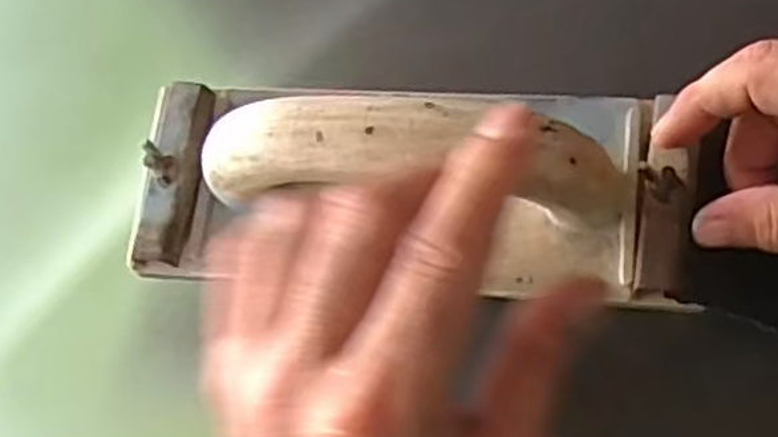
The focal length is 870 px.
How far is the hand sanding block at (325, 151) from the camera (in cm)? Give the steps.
Endpoints: (142, 189), (691, 204)
Real size ≈ 19.9 cm
Size in pixels = √((691 − 142)² + (204 − 189)²) = 549 px
Depth = focal length × real size ÷ size in pixels = 870 × 19.9 ÷ 549 = 31.5 cm
